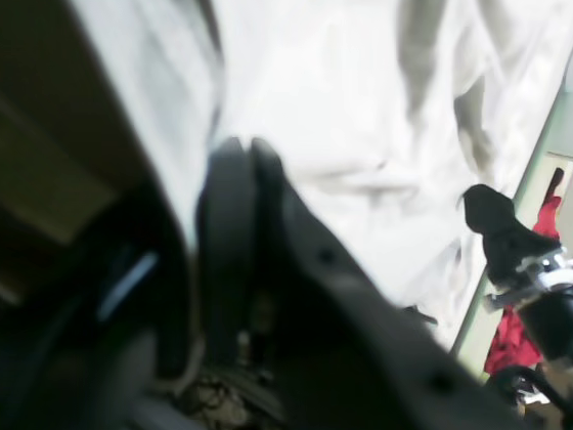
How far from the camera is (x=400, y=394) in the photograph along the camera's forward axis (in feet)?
0.21

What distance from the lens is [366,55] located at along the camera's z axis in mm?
268

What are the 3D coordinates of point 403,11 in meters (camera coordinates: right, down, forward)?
(0.056, -0.100, 0.282)

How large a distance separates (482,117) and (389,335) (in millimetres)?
404

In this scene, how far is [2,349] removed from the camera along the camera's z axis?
65mm

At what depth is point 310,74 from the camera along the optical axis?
0.749 feet

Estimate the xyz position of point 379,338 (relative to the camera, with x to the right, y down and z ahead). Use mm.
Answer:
(11, 15, 72)

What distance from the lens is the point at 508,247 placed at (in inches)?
20.31

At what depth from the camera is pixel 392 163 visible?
1.067 ft

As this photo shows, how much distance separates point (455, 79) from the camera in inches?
14.68

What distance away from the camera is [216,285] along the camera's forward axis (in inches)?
3.88

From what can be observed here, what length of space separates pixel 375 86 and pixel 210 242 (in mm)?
208

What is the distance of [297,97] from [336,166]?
5.0 centimetres

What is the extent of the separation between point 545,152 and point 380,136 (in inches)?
27.01

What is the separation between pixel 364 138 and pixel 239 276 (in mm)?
201

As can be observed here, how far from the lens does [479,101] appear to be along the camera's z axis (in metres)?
0.43

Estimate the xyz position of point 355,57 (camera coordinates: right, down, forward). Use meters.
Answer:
(0.030, -0.072, 0.258)

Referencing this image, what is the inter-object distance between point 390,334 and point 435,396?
1.0 centimetres
